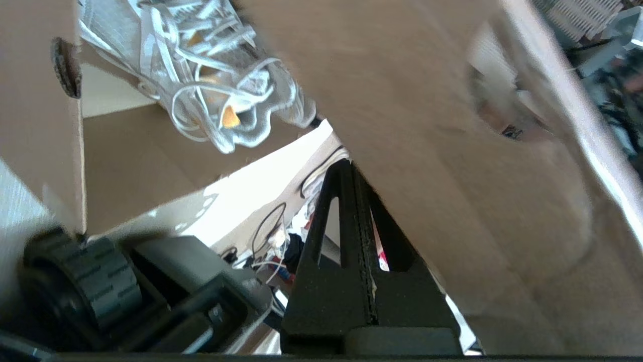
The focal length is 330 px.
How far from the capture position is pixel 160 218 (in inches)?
21.47

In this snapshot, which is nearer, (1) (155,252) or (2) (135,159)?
(2) (135,159)

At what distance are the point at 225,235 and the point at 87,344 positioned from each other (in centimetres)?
53.3

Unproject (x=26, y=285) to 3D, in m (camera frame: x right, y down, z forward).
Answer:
(-0.318, 0.108, 0.348)

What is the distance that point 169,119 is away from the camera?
1.149 ft

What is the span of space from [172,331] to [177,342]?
0.02 m

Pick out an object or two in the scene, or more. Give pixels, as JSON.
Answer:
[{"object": "laced shoe", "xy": [216, 76]}]

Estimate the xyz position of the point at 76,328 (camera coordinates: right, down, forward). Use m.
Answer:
(-0.250, 0.145, 0.327)

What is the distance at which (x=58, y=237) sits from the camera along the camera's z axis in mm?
353

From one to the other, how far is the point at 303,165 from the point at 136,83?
0.69 meters

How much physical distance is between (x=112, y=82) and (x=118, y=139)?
54 millimetres

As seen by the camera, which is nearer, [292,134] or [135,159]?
[135,159]

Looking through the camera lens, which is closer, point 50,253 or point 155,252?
point 50,253

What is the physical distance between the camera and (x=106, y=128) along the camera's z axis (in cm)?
29.7

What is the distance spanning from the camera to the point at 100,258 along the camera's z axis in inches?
13.79

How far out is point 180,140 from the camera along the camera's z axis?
337 mm

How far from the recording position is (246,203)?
83.5cm

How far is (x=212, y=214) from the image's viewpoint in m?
0.71
